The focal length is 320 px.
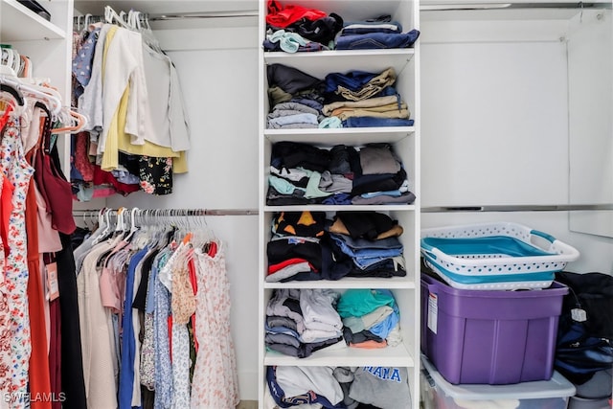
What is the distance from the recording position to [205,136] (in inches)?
67.1

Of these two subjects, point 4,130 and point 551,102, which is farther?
point 551,102

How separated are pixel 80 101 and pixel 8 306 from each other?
83cm

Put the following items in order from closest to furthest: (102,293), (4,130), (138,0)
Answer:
(4,130), (102,293), (138,0)

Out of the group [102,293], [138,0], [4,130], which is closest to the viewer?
[4,130]

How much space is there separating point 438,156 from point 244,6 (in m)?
1.23

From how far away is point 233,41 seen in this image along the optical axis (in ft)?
5.50

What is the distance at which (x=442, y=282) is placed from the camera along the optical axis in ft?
4.48

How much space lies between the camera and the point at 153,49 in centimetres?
154

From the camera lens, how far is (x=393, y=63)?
1.40m

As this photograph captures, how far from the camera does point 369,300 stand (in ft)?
4.80

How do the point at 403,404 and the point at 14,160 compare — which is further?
the point at 403,404

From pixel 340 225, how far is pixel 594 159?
4.06 ft

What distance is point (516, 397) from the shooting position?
1.21m

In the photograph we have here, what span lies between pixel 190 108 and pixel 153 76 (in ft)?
0.93

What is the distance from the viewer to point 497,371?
4.14 feet

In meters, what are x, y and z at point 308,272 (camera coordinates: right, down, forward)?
(0.01, 0.29, 1.34)

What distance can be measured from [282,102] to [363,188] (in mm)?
531

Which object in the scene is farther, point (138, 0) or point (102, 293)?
point (138, 0)

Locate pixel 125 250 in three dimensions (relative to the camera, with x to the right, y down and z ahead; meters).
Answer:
(-0.76, 0.19, 1.34)

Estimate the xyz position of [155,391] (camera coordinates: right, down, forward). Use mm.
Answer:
(-619, 766, 1307)

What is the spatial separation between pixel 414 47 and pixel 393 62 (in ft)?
0.40

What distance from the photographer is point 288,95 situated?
4.70 feet
